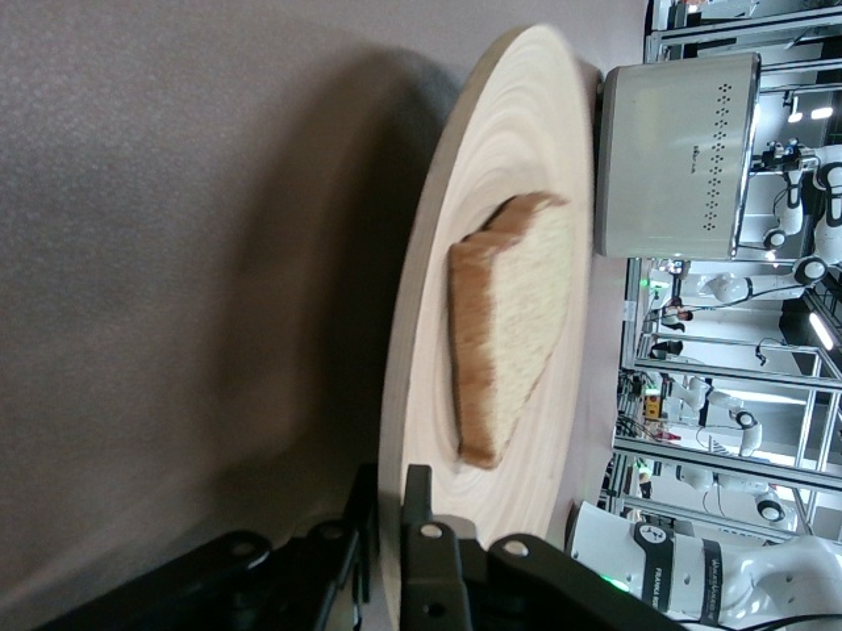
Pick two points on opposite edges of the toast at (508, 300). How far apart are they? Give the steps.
Actual span ≈ 12.5 cm
Endpoints: (502, 456), (512, 197)
Span in the image = √((512 − 502)² + (456 − 197)²) = 259 px
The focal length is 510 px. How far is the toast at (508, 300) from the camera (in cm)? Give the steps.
Distance from the camera = focal length × actual span ÷ span in the image = 510 × 12.5 ÷ 259 = 24.6 cm
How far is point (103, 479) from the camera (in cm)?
10.9
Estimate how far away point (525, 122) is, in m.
0.242
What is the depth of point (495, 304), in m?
0.204
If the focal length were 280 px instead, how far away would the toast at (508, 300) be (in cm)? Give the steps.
Distance from the camera = focal length × actual span ÷ span in the image = 280 × 12.5 ÷ 259 = 13.5 cm
